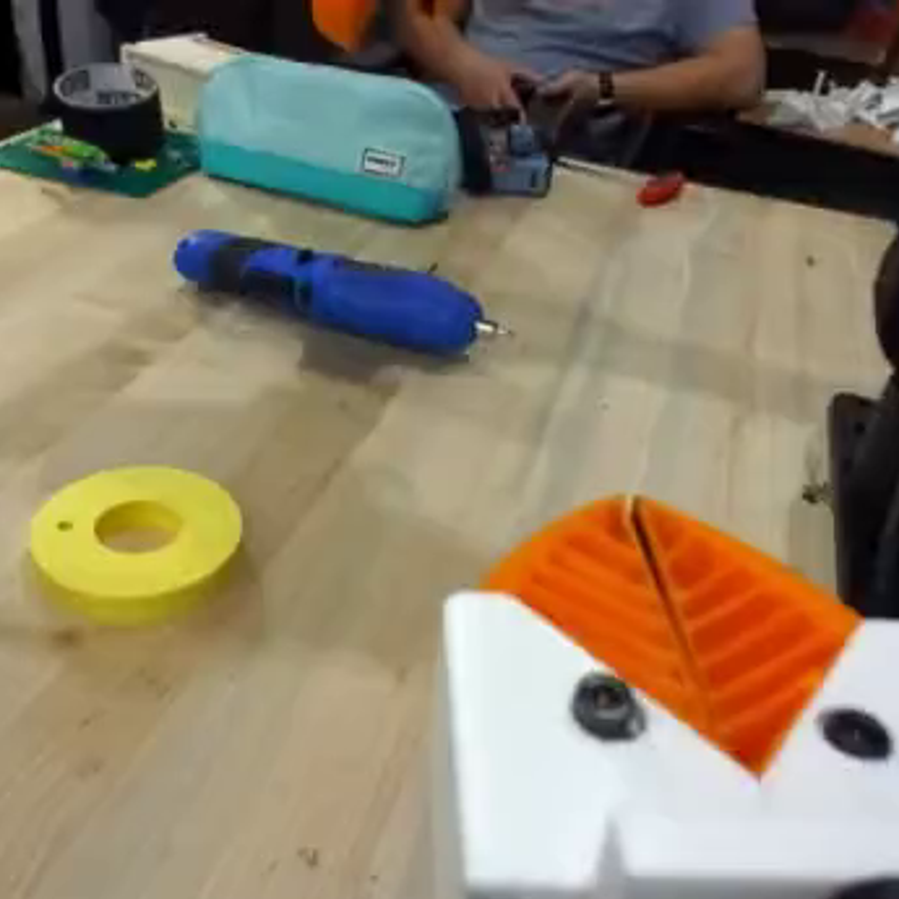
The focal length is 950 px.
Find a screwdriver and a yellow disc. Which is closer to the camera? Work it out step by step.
Screwdriver: pixel (392, 303), depth ≈ 57.1 cm
Yellow disc: pixel (126, 585), depth ≈ 38.0 cm
Compare the depths: 38.0 < 57.1
Closer to the camera: yellow disc
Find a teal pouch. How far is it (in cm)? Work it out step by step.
Location: (329, 134)
Edges: (199, 117), (459, 159)
Span in the image = √((459 − 199)² + (159 − 117)²) = 263 px
Physical span ≈ 22.3 cm
Distance = focal length × physical span ÷ span in the image = 950 × 22.3 ÷ 263 = 80.6 cm
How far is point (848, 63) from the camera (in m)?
1.77
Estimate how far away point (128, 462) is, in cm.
47.4
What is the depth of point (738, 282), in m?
0.73
